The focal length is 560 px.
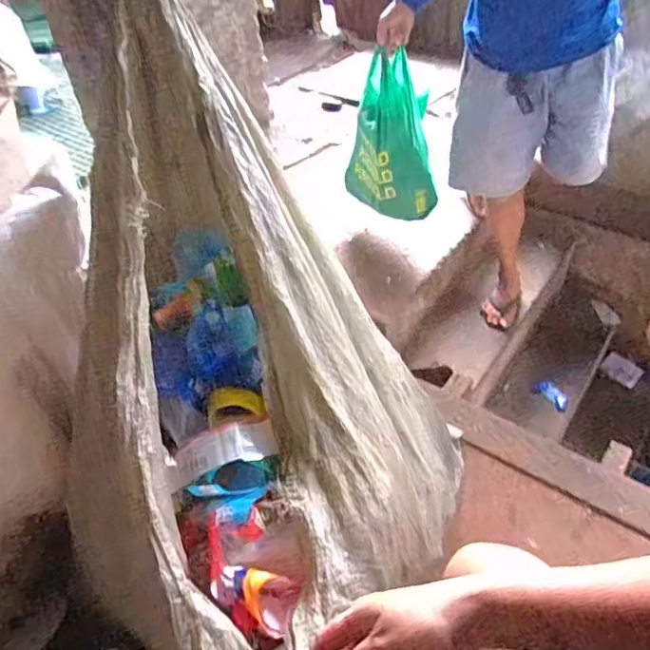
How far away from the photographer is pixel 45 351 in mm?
896

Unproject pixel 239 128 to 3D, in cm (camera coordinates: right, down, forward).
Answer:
(-10.3, -23.7, 67.9)

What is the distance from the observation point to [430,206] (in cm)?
158.1

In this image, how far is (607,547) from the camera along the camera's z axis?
1.049 m

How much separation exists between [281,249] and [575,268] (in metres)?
1.762

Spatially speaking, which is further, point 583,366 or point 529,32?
point 583,366

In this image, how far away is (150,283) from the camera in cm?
89.2

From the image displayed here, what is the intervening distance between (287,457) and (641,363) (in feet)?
6.626

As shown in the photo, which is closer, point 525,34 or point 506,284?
point 525,34

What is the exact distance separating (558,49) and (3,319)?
131.0 centimetres

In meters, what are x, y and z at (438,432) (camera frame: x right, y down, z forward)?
(0.195, 0.185, 0.963)

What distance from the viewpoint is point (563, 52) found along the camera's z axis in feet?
4.368

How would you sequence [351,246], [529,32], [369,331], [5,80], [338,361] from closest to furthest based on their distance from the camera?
[338,361], [369,331], [529,32], [351,246], [5,80]

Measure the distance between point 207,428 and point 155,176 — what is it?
16.52 inches

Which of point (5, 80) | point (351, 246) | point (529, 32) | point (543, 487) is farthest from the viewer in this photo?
point (5, 80)

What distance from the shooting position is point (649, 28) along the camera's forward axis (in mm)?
1593

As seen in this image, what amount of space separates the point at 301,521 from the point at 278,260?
0.928 ft

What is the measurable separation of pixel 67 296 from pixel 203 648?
67.8cm

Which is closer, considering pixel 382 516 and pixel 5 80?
pixel 382 516

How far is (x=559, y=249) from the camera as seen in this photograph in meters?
2.103

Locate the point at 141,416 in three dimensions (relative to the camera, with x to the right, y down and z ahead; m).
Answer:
(-0.173, 0.086, 0.528)

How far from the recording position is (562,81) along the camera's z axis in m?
1.372

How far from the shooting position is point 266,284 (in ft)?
2.069
